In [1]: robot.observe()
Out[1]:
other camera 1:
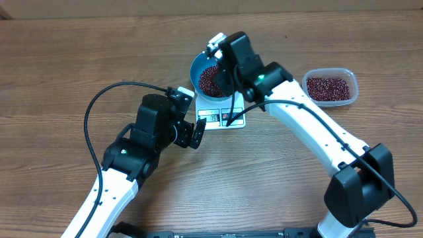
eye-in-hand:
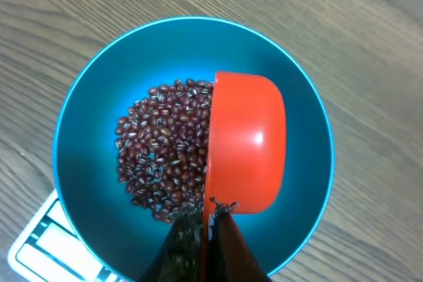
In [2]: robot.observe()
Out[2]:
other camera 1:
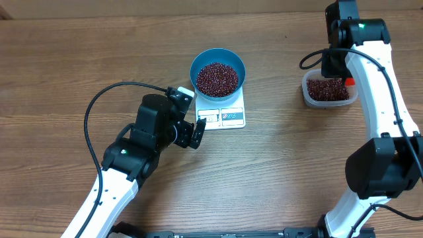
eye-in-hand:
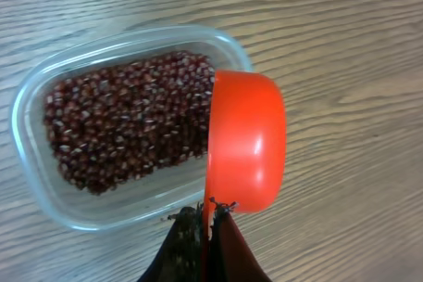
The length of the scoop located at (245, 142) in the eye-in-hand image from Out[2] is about 0.055 m.
